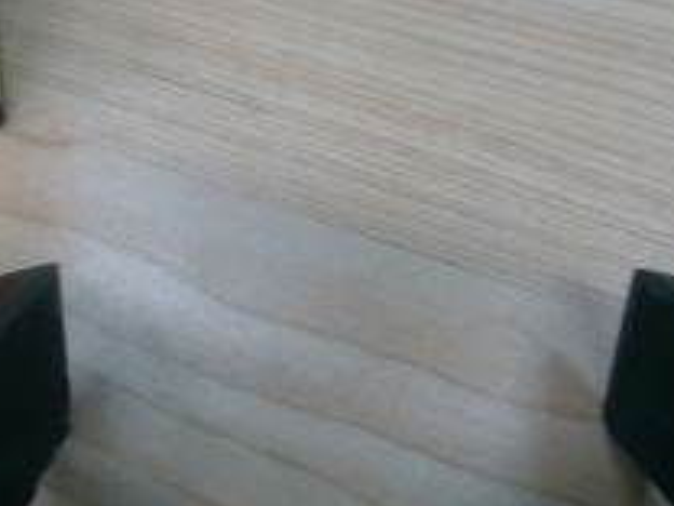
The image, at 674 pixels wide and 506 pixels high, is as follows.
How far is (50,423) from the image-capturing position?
0.280 feet

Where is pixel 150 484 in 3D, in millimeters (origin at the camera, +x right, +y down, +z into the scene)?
(-26, 32, 93)

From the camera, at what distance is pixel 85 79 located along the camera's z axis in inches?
5.06

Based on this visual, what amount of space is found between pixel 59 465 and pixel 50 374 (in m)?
0.020

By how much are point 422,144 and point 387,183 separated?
1.1cm

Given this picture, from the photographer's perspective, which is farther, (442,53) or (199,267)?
(442,53)

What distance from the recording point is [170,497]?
9.3cm

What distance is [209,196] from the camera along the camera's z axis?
0.387 feet

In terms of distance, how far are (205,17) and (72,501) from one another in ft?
0.306

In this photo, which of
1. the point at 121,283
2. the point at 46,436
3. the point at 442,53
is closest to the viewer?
the point at 46,436

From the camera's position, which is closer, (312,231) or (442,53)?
(312,231)

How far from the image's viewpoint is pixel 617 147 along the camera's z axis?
0.130 metres

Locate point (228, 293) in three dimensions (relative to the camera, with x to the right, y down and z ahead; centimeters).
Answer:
(-1.7, 0.6, 10.9)

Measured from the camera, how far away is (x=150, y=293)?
4.25 inches

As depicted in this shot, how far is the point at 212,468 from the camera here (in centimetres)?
9.5

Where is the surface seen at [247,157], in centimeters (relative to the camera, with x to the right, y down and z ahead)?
(-1.6, -1.7, 12.2)

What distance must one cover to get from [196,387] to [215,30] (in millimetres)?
73

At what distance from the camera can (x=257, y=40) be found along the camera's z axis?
0.448 feet

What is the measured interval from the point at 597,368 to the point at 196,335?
60 mm

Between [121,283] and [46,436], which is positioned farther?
[121,283]

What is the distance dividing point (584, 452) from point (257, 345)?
4.9 centimetres

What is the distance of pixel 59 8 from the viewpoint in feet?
0.450

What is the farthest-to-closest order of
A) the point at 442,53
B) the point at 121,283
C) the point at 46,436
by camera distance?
1. the point at 442,53
2. the point at 121,283
3. the point at 46,436
